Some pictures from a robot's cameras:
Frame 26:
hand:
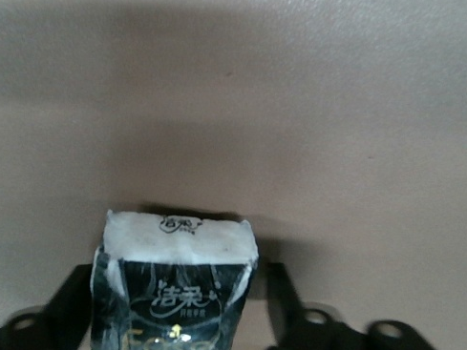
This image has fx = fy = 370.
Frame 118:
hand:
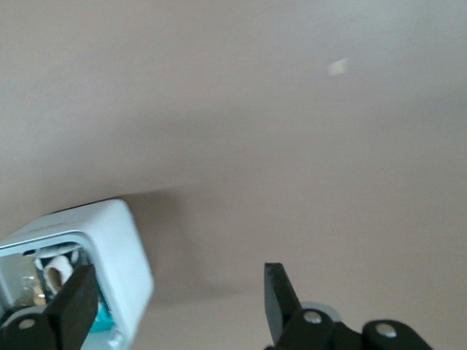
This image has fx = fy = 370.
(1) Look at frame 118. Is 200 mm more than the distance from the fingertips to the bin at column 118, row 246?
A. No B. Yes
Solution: A
